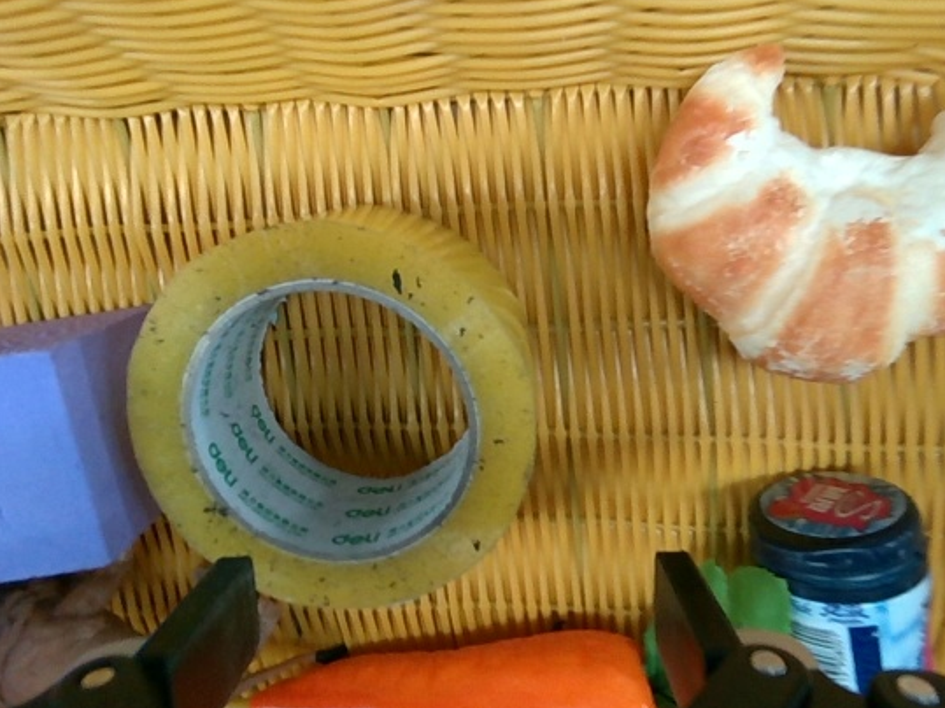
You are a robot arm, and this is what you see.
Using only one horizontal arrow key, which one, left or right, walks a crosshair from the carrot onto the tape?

left

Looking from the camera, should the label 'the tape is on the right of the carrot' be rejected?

yes

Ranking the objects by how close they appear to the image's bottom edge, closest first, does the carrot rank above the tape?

yes

